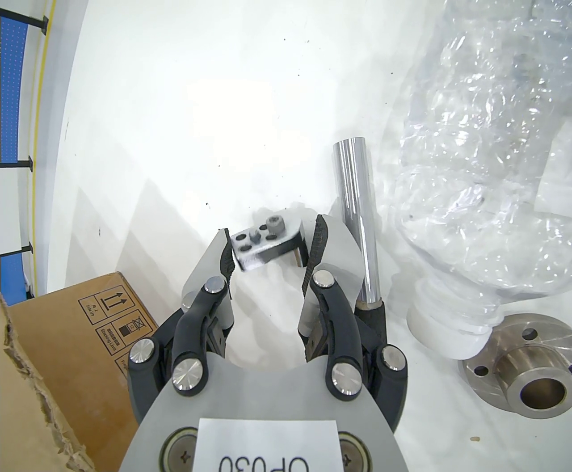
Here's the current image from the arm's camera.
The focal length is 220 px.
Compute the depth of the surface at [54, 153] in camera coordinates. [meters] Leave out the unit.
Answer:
1.725
